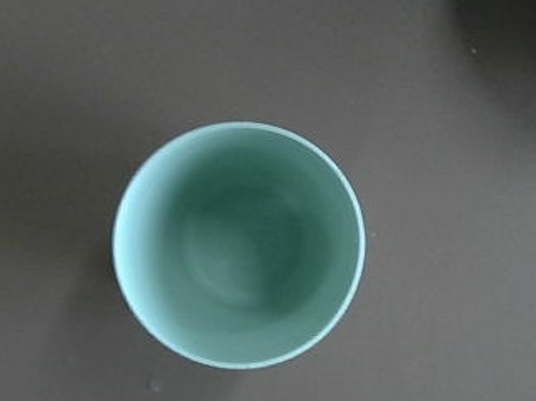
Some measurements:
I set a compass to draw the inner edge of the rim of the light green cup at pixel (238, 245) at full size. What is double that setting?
7.2 cm
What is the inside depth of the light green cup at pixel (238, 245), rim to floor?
8.4 cm
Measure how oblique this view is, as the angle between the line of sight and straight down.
2°
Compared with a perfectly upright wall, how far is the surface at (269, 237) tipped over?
89°
